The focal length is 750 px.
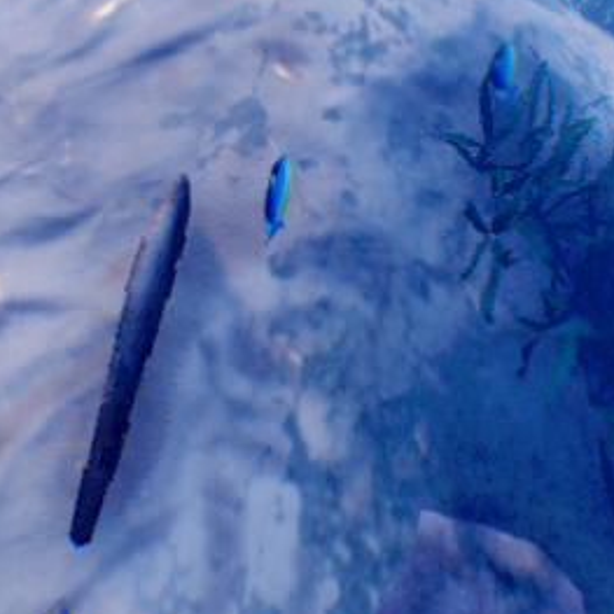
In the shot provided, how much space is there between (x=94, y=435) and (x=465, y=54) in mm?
3995

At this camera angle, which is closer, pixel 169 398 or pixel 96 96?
pixel 169 398

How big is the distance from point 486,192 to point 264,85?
1.81 m

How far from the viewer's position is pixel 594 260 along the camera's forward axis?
17.7 feet

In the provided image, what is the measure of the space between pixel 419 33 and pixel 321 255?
2.21 metres

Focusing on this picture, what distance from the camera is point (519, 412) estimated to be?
5190 millimetres

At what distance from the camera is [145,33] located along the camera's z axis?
5338mm

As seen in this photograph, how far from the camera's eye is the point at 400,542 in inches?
174

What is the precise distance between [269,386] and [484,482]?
4.93ft

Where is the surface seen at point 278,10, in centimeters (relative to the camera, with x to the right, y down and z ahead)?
(-21, -228, 539)

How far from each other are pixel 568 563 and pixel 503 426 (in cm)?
86

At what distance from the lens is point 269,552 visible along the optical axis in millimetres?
4112

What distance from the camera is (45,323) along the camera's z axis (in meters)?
4.22

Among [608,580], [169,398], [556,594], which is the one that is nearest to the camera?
[169,398]

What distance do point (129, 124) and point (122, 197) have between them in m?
0.60

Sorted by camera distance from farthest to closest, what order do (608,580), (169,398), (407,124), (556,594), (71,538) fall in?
1. (407,124)
2. (608,580)
3. (556,594)
4. (169,398)
5. (71,538)

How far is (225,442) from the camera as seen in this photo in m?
4.22

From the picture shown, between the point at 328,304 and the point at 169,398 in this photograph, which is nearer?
the point at 169,398

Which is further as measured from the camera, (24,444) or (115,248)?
(115,248)

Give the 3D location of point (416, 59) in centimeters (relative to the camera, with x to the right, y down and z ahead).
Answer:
(87, -197, 560)

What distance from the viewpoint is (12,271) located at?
171 inches

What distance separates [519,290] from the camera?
18.2 feet

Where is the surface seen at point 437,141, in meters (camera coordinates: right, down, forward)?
(0.99, -1.27, 5.46)
